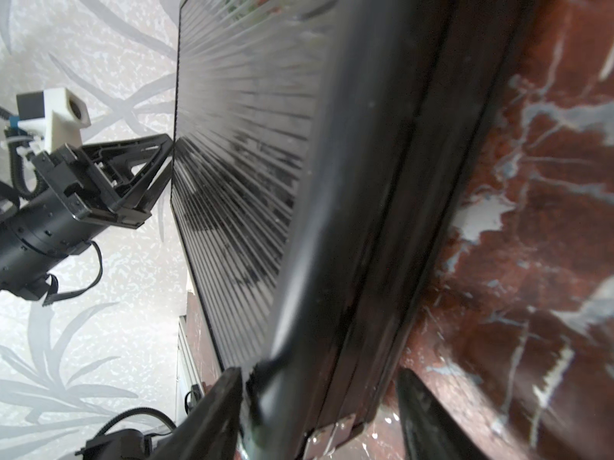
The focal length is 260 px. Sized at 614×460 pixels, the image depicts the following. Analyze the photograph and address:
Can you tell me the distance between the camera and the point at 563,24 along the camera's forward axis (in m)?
0.074

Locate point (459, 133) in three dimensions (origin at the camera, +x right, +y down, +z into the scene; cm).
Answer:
(4.4, -2.6, 7.4)

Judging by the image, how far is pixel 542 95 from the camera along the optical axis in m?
0.078

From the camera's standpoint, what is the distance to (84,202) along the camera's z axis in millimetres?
237

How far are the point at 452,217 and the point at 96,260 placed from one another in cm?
67.8

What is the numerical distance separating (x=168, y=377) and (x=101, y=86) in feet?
2.069

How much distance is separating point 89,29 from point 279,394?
0.676 meters

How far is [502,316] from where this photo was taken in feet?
0.282

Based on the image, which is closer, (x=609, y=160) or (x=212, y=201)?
(x=609, y=160)

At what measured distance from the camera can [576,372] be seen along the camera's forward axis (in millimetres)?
71

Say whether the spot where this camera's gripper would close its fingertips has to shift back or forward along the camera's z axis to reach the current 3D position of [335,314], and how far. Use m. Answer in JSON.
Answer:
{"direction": "back", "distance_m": 0.021}

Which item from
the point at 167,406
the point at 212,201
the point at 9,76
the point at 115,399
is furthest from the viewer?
the point at 167,406

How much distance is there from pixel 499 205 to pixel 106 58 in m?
0.674

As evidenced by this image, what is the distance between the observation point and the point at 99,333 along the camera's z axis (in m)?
0.579

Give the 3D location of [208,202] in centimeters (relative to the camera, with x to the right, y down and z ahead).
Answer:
(-6.2, -1.6, 16.6)

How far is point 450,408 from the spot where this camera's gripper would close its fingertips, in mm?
56

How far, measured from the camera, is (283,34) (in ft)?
0.290

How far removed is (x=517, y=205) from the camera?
8.3 centimetres

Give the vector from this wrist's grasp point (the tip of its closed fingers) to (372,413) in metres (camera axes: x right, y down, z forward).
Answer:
(0.025, 0.025, 0.019)

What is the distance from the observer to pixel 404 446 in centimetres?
7.8

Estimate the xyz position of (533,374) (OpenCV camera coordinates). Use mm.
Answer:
(72, 42, 79)

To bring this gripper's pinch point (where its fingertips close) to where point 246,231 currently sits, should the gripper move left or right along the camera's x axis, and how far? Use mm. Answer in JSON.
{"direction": "left", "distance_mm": 30}

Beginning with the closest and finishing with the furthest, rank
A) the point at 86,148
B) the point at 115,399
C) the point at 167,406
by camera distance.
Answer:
the point at 86,148 → the point at 115,399 → the point at 167,406

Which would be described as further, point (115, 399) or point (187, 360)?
point (115, 399)

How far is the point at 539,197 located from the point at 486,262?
0.025 m

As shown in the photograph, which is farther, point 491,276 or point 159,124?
point 159,124

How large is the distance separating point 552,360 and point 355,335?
0.193ft
